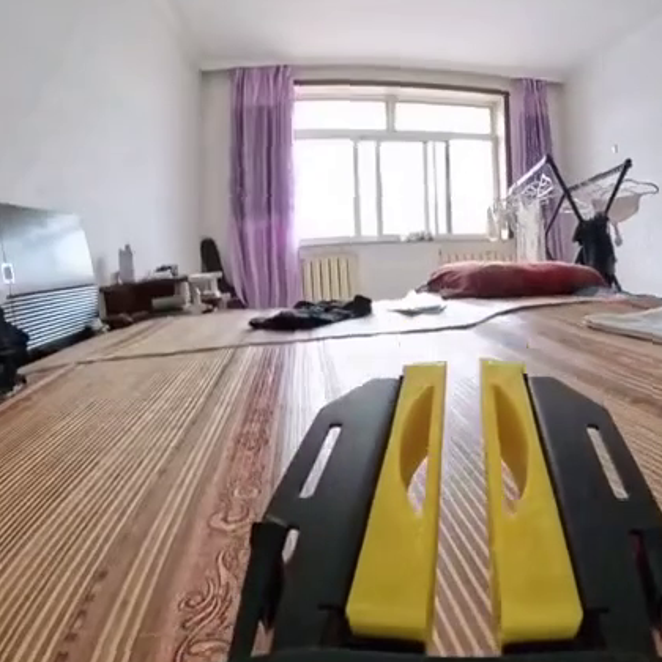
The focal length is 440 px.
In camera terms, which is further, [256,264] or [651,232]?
[256,264]

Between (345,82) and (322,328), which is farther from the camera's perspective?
(345,82)

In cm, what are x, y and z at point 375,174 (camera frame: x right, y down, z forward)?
(41.5, -165.3, 456.6)

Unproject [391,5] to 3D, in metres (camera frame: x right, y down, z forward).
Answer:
(0.328, -2.697, 3.160)

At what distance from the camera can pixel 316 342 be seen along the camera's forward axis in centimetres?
126.8

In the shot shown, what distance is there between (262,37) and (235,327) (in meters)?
3.325

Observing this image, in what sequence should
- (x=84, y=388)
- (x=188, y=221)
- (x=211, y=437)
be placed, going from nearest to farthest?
1. (x=211, y=437)
2. (x=84, y=388)
3. (x=188, y=221)

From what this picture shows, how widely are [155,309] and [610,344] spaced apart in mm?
2431

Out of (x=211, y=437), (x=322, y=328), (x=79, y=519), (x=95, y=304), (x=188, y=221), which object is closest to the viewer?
(x=79, y=519)

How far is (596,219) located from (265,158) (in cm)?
313.0

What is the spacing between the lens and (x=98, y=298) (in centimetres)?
259.7

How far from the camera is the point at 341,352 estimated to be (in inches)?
44.61

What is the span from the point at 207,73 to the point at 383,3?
2013 mm

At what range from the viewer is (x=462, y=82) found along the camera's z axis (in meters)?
4.266

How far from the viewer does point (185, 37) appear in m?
3.591

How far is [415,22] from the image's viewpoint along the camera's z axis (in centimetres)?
339.3

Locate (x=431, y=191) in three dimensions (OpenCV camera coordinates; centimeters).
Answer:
(101.6, -151.2, 458.8)

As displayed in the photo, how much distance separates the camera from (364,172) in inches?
179.45

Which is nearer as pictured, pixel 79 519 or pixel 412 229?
pixel 79 519

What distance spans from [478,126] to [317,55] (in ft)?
6.194

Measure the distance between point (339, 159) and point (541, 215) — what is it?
2.176 m

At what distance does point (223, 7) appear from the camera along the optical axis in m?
3.180

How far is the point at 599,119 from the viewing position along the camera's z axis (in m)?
3.576
